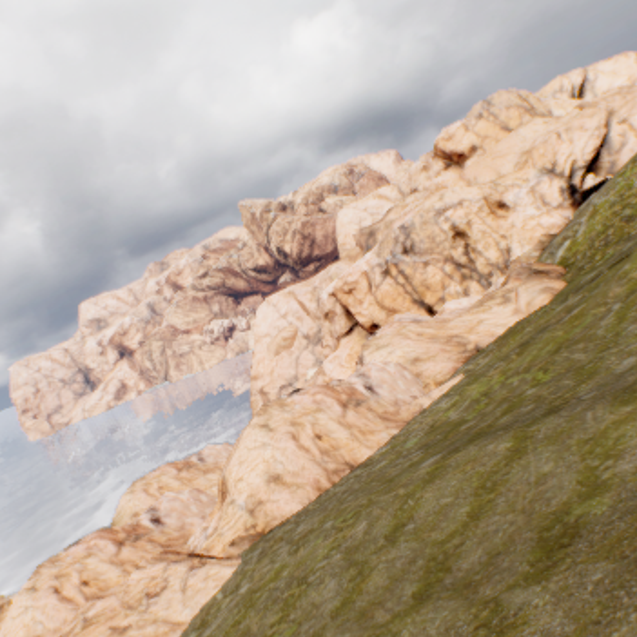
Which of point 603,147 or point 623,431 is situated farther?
point 603,147

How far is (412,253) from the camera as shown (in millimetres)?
72411

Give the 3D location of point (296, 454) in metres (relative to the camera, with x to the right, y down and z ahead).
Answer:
(-1.33, 7.93, 32.28)

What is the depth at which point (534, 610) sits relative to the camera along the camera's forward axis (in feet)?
28.1

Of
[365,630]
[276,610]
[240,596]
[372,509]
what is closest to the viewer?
[365,630]

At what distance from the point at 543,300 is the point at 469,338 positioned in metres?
6.08

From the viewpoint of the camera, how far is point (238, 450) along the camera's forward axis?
1344 inches

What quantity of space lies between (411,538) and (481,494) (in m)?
2.27

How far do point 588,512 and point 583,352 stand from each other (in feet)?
49.8

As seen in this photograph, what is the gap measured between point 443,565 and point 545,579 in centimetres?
389

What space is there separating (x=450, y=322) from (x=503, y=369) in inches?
817

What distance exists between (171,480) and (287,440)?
2857cm

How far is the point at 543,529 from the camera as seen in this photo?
37.8 feet

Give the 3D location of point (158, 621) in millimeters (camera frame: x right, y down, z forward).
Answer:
(-6869, 13028, 22973)

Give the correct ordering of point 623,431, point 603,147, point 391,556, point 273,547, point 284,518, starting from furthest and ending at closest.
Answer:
1. point 603,147
2. point 284,518
3. point 273,547
4. point 391,556
5. point 623,431

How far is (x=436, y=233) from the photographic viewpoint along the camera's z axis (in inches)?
2778

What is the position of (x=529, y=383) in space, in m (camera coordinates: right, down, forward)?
(9.25, 3.11, 26.24)

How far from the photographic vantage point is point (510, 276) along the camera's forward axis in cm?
5447

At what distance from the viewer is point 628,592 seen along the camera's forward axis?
7.46 metres

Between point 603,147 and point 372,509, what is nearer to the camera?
point 372,509

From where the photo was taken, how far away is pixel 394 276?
238ft

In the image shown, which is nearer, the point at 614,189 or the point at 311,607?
the point at 311,607

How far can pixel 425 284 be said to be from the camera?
2774 inches
